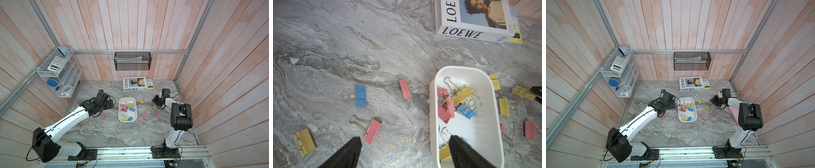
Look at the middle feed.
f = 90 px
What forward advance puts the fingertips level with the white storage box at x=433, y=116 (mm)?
109
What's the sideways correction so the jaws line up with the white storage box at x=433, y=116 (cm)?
6.7 right
